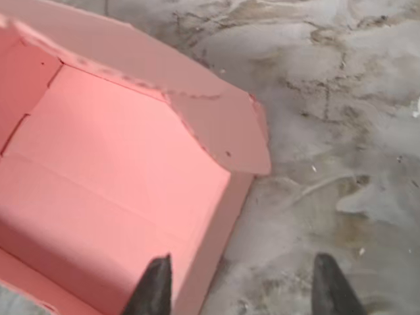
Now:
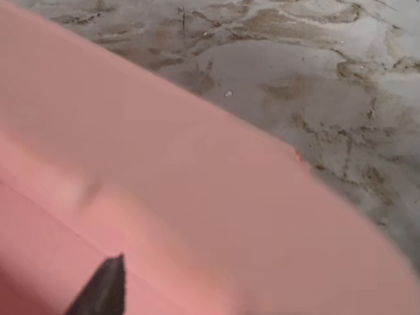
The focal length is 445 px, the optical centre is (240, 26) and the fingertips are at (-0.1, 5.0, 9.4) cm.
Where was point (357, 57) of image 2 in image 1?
[326, 24]
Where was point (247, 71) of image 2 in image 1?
[235, 51]
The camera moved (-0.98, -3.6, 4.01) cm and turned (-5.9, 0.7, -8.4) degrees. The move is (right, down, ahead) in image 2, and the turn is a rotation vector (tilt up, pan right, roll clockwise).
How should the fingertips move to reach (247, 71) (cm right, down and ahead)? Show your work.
In image 1: (235, 51)
Lens distortion: small
Corrected for the turn = (235, 51) rotated by (5.9, -0.7, 8.4) degrees = (229, 4)
Shift in y = 4 − 71 = -67 px
Pixels from centre = 4 − 26 = -22 px
Depth = (focal length × move down − pixels from centre × move ahead) ÷ shift = (445 × (-3.6) − (-22) × 4.01) ÷ (-67) = (-1602 − (-88.22)) ÷ (-67) = -1513.78 ÷ (-67) = 22.6 cm
Right of the camera = (x − centre x) × depth ÷ focal length = (247 − 240) × 22.6 ÷ 445 = 0.4 cm
Down from the camera = (y − centre y) × depth ÷ focal length = (71 − 26) × 22.6 ÷ 445 = 2.3 cm
Offset = (right, down, depth) − fingertips = (0.4, 2.3, 22.6) − (-0.1, 5.0, 9.4) = (0.5, -2.7, 13.2) cm
Would the fingertips close on that exact spot? no
